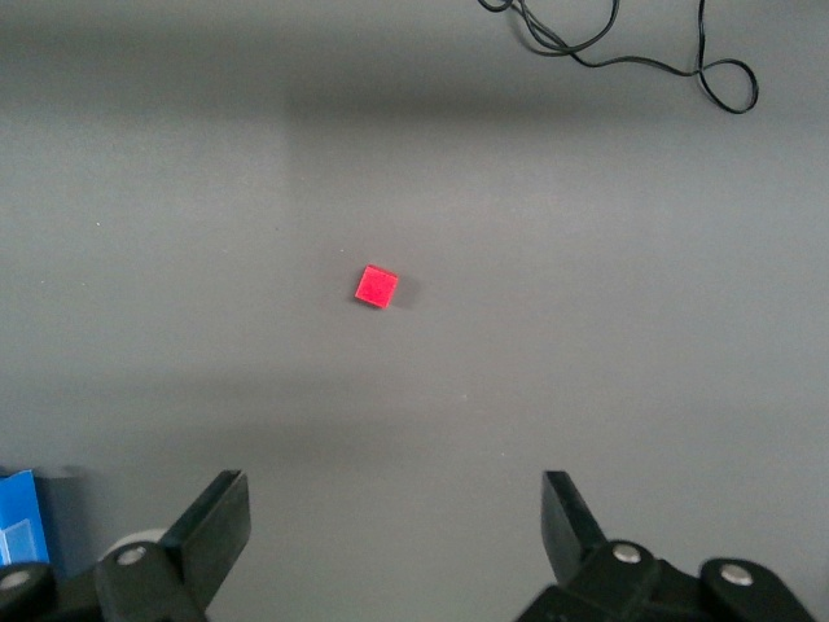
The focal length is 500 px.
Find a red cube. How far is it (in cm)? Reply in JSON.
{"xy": [376, 290], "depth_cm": 56.0}
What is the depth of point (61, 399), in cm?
57.8
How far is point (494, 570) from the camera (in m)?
0.624
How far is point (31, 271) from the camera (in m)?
0.557
